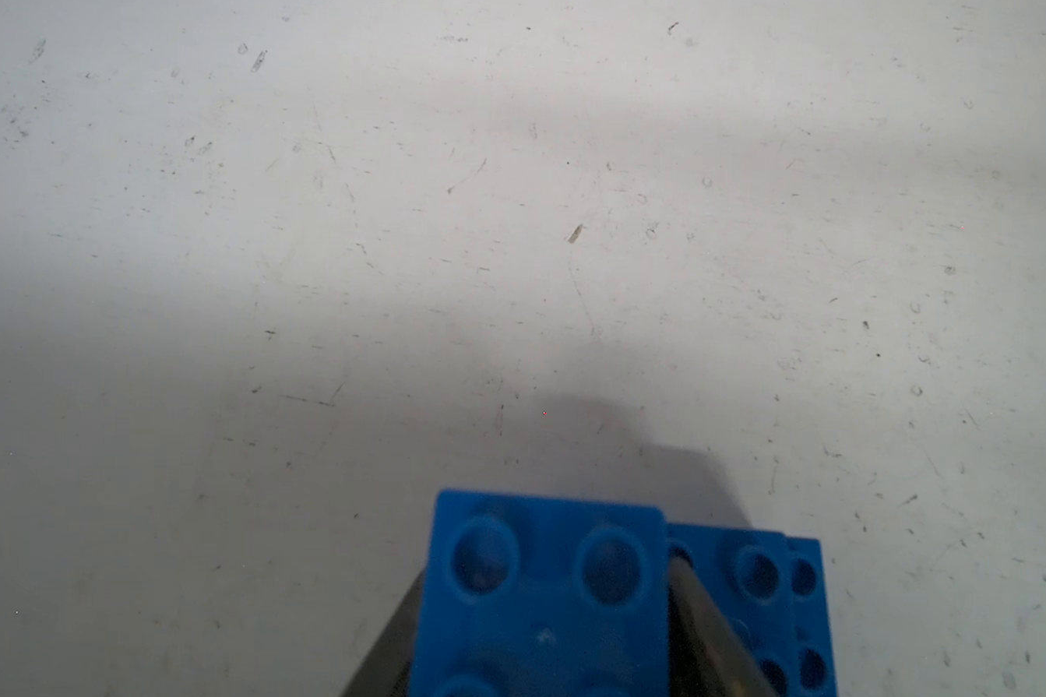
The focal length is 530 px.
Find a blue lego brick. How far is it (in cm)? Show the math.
Pixel: (540, 652)
Opposite edges: (418, 629), (667, 629)
Size in pixels = 667 - 418 = 249 px
Physical size ~ 3.1 cm
Depth = focal length * physical size / size in pixels = 530 * 3.1 / 249 = 6.6 cm
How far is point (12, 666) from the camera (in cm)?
14.3
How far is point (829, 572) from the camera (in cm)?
15.3
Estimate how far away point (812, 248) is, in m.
0.19
